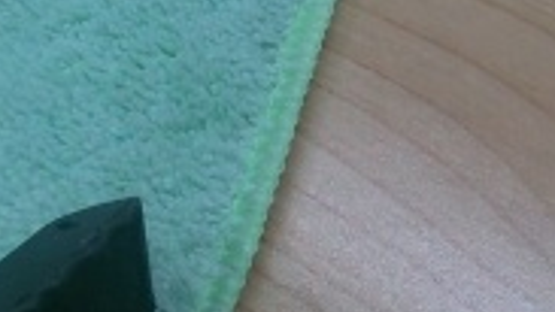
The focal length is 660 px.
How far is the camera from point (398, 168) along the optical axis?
109 millimetres

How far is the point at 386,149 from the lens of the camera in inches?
4.38

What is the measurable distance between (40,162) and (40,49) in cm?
2.0

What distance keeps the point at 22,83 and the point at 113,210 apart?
0.125 ft

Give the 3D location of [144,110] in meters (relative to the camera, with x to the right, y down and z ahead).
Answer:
(-0.020, -0.007, 0.106)

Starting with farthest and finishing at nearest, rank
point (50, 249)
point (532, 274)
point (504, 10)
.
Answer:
point (504, 10)
point (532, 274)
point (50, 249)

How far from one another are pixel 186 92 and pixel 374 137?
1.25 inches

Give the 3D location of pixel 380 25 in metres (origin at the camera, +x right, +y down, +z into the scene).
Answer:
(0.020, -0.024, 0.123)

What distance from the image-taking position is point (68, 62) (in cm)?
11.3

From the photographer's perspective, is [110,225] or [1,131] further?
[1,131]

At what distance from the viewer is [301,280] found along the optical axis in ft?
0.339

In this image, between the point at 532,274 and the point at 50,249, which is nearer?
the point at 50,249

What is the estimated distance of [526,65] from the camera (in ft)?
0.376

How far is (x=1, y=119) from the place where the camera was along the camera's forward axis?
0.362 ft

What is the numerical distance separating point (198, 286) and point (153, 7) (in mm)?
49

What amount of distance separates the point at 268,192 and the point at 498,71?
4.7 centimetres

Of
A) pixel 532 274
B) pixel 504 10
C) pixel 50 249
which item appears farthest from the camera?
pixel 504 10

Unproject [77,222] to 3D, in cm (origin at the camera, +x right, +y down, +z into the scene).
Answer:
(-2.3, 0.8, 8.3)

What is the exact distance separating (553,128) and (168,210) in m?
0.064

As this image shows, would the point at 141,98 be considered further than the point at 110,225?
Yes

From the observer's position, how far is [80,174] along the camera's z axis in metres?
0.103

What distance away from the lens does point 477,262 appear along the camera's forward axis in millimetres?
100

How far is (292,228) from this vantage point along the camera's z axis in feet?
0.352
